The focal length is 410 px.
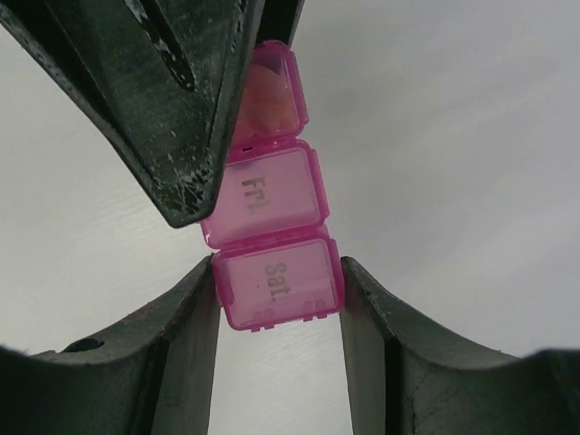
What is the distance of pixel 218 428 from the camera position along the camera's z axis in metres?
0.316

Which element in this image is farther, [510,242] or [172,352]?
[510,242]

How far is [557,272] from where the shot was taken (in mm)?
317

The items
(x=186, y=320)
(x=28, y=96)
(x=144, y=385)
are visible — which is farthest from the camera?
(x=28, y=96)

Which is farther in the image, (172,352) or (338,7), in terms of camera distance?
(338,7)

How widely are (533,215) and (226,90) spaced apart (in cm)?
30.6

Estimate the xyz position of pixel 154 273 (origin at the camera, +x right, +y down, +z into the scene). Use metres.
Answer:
(-0.102, 0.042, 0.309)

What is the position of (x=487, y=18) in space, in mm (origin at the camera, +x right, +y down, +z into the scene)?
(151, -152, 306)

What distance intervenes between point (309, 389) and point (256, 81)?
0.863 feet

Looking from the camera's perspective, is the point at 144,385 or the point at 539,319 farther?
the point at 539,319

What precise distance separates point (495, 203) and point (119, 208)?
287 mm

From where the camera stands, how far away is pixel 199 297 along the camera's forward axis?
0.345 ft

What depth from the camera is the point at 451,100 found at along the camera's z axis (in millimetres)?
308

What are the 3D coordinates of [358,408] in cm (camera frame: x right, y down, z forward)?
(1.8, 5.0, 10.8)

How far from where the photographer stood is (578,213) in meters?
0.315

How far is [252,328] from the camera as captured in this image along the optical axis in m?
0.133

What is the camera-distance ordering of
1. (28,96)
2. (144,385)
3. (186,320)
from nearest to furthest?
(144,385)
(186,320)
(28,96)

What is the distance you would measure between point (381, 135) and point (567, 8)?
0.175 metres

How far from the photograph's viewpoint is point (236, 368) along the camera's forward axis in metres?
0.315

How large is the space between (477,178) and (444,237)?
5.2cm

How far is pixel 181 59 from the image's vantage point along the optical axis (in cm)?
8.4

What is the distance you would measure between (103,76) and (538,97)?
32.7 centimetres

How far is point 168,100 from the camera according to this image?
88 millimetres
